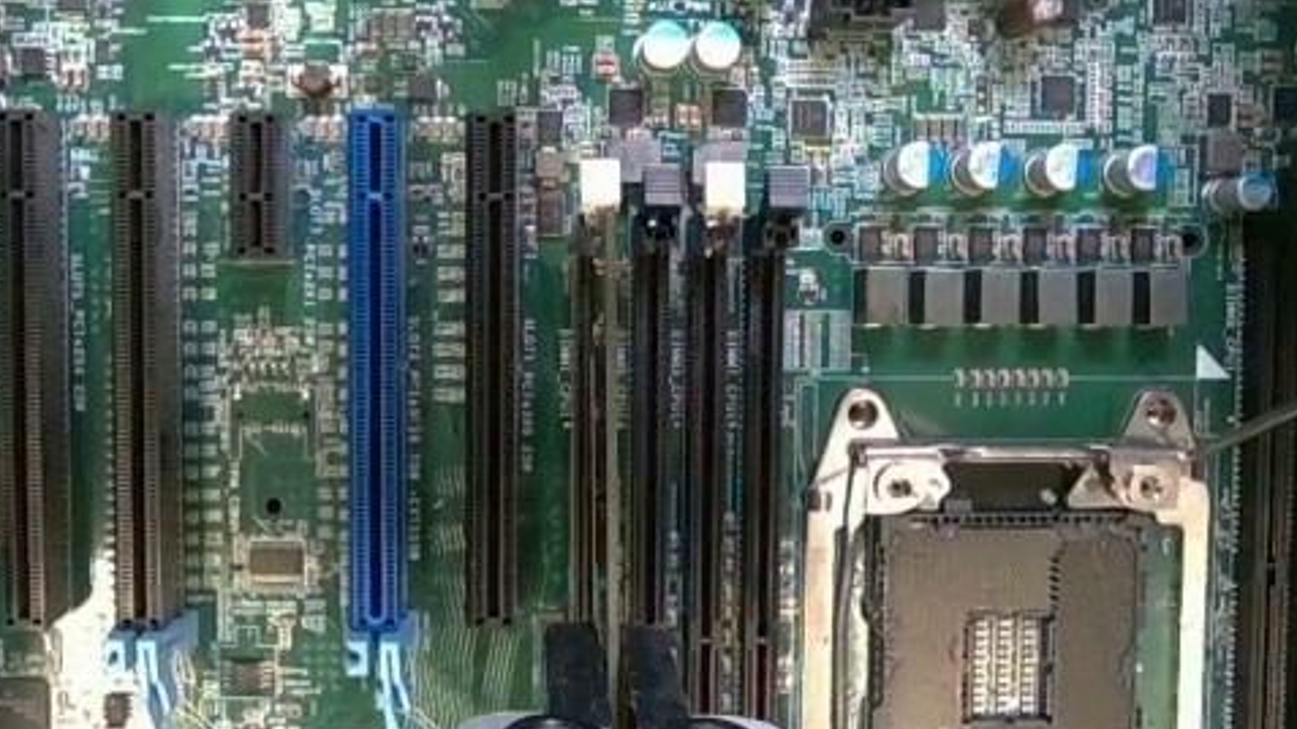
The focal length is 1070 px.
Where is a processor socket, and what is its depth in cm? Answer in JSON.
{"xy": [1007, 605], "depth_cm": 19.9}
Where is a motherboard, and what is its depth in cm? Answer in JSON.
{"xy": [284, 482], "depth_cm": 19.7}
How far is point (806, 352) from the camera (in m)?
0.20
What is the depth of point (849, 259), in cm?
19.8
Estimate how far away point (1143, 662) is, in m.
0.20
